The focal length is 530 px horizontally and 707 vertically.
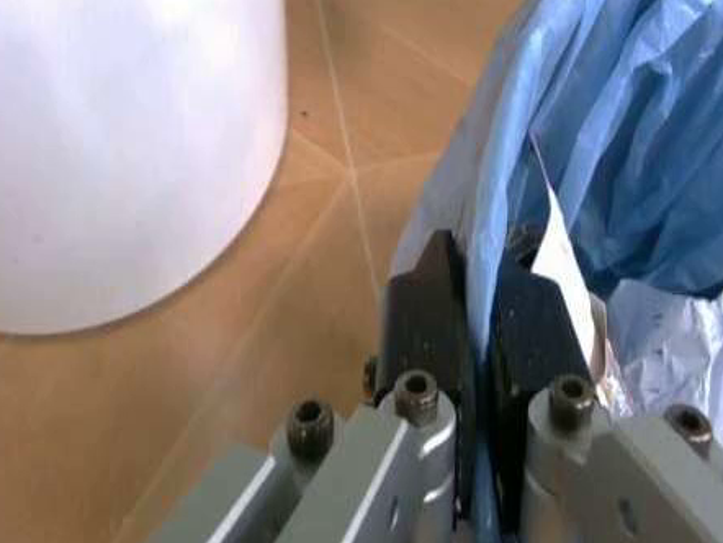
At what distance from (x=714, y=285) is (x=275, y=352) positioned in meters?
0.302

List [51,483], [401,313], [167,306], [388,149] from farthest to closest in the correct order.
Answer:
1. [388,149]
2. [167,306]
3. [51,483]
4. [401,313]

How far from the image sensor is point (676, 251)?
212 mm

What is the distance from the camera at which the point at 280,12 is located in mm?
393

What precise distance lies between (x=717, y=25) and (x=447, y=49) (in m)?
0.421

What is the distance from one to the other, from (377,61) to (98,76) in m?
0.325

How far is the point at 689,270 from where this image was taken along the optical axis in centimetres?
21.0

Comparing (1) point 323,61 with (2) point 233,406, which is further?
(1) point 323,61

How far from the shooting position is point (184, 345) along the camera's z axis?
0.413 meters

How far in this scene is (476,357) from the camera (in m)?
0.107

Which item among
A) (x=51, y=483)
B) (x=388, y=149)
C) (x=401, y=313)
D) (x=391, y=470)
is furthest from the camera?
(x=388, y=149)

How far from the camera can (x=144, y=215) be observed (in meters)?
0.353

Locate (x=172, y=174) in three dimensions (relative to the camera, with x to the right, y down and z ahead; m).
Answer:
(-0.118, -0.046, 0.348)

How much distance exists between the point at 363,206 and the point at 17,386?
273mm

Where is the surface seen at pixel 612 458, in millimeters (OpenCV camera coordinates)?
(36, 20, 73)

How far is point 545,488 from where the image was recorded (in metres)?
0.087

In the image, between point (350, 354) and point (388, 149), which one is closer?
point (350, 354)

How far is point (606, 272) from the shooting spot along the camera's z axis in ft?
0.728

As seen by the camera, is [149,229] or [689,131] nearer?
[689,131]

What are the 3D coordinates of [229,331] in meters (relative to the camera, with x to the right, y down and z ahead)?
(-0.100, 0.034, 0.422)

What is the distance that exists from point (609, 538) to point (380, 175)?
1.398 feet

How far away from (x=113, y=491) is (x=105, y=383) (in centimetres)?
5.9

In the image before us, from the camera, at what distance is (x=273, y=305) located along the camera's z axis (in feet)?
1.421
